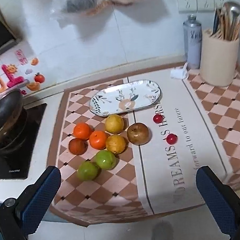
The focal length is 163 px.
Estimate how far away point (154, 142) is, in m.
0.49
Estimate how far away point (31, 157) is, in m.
0.54
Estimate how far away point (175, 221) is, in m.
0.92
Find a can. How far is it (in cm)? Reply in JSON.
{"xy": [192, 47], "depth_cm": 59.7}
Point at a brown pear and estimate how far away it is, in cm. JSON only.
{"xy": [138, 133], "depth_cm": 45.8}
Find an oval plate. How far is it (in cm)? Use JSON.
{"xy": [145, 92], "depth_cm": 62.8}
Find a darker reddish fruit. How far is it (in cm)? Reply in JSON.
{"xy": [77, 146], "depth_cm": 49.3}
